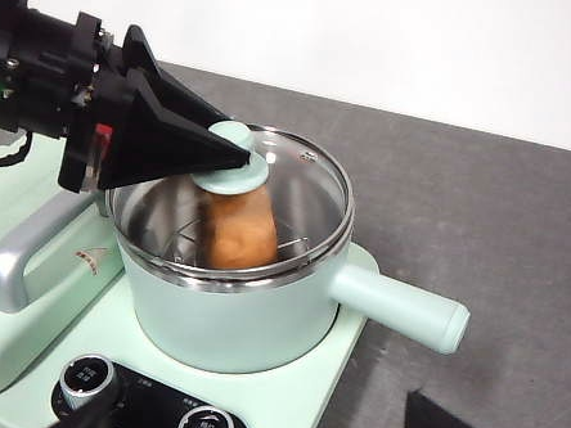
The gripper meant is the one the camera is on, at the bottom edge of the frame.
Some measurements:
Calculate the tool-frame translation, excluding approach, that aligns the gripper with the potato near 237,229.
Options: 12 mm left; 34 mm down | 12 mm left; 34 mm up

12 mm left; 34 mm down

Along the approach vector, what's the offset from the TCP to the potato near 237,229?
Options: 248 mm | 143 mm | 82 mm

248 mm

